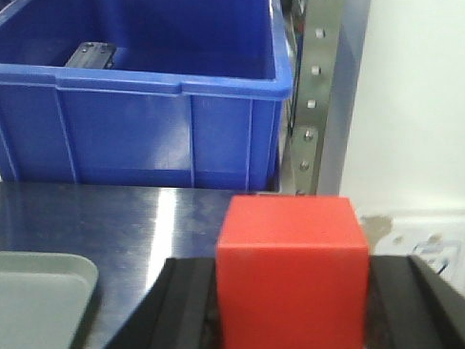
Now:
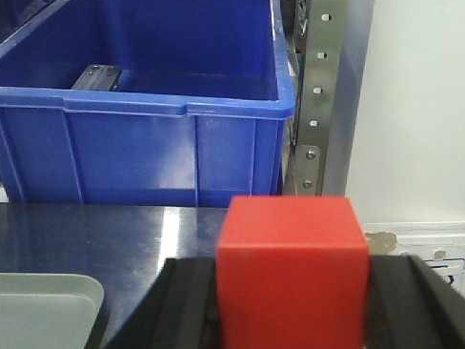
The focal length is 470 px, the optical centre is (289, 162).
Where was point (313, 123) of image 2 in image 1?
[311, 104]
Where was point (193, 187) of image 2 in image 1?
[189, 168]
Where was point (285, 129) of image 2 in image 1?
[282, 109]
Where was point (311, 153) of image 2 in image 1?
[308, 135]
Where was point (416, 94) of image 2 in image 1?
[415, 77]
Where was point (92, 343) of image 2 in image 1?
[86, 324]
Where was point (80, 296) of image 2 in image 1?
[73, 275]
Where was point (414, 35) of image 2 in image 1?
[415, 16]
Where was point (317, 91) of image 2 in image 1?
[315, 71]
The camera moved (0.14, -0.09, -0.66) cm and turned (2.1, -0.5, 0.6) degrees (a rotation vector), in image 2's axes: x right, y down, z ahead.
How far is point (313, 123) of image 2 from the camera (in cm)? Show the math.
Same point in image 1: (311, 104)
Lens distortion: small
Corrected for the turn = (311, 104) rotated by (-2.1, 0.5, -0.6) degrees = (315, 121)
Disparity in x = 315 - 313 = 2 px, too small to triangulate
Estimated depth ≈ 67.8 cm
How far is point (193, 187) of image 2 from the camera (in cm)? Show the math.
Same point in image 1: (189, 168)
Lens distortion: small
Corrected for the turn = (189, 168) rotated by (-2.1, 0.5, -0.6) degrees = (193, 186)
Disparity in y = 186 - 187 = -1 px, too small to triangulate
Estimated depth ≈ 56.4 cm
